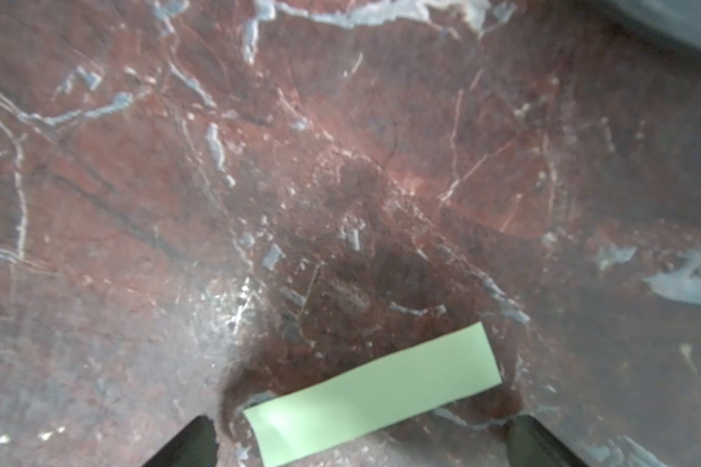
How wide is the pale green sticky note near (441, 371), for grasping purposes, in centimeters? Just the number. 2
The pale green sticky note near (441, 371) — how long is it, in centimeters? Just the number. 8
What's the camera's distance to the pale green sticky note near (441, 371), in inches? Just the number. 4
